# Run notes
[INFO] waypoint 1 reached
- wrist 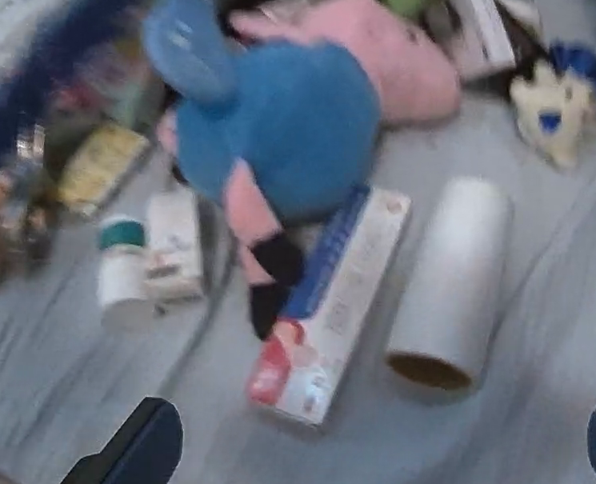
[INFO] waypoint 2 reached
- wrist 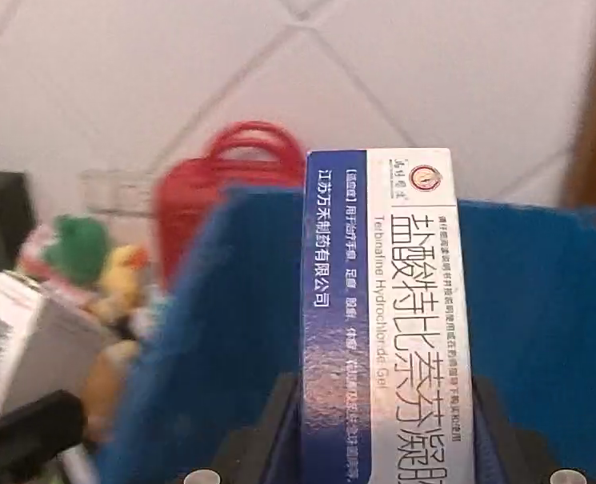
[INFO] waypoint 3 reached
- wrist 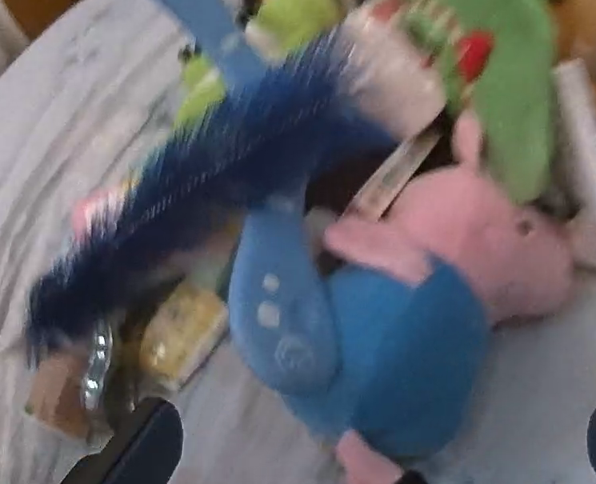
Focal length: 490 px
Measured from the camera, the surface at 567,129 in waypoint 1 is 26.2 cm away.
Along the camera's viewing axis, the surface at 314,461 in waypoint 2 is 10.1 cm out.
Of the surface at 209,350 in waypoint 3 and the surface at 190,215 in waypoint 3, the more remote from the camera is the surface at 209,350 in waypoint 3.
